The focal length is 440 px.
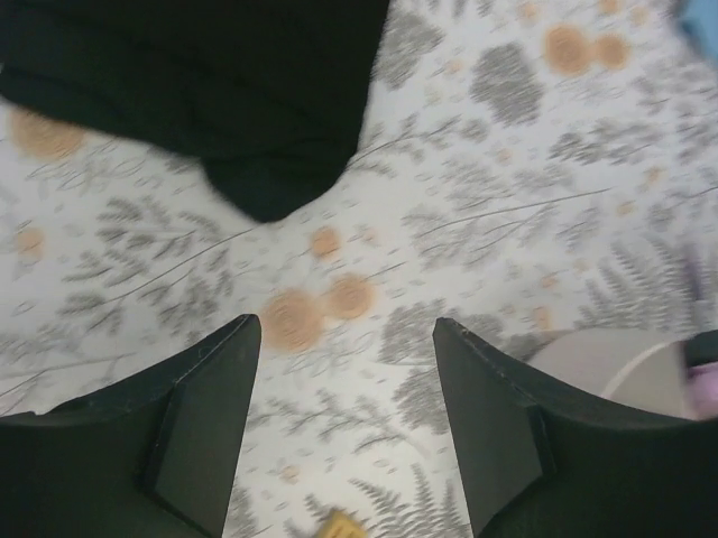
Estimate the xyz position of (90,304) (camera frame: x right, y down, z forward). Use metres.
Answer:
(-0.151, 0.018, 0.253)

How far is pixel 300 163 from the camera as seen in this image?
10.40 inches

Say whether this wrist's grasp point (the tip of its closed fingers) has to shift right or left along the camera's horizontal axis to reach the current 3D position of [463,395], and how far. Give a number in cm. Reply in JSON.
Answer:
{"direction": "right", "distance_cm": 3.1}

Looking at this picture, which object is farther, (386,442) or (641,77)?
(641,77)

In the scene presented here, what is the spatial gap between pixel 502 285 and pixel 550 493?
25.8cm

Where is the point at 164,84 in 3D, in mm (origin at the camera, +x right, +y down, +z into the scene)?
(-105, -107, 247)

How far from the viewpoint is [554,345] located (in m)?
0.267

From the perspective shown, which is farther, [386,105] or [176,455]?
[386,105]

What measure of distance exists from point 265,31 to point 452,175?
0.495 feet

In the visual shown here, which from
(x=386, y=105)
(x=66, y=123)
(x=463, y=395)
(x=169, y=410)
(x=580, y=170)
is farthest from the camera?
(x=580, y=170)

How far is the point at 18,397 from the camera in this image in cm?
24.3

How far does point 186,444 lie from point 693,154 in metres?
0.430

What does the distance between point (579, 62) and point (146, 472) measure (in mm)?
387

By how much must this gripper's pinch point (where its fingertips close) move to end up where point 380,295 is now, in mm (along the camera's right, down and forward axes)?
(22, -3, 142)

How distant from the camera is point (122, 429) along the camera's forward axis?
0.063m

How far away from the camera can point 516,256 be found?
0.314 m

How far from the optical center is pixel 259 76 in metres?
0.260

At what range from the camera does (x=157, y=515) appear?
0.075 m

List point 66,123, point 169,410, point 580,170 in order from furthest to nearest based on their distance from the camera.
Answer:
point 580,170, point 66,123, point 169,410

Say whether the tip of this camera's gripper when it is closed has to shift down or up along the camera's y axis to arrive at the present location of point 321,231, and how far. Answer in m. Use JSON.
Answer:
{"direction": "up", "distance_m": 0.045}

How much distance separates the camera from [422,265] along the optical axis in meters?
0.299

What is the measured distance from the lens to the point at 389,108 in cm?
29.8

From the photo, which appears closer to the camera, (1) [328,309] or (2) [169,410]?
(2) [169,410]

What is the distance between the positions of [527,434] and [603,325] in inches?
11.82

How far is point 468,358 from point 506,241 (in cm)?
22.4

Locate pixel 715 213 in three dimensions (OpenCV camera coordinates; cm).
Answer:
(29.9, -4.9, 35.6)

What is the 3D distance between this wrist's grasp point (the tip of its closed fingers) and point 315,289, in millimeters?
135
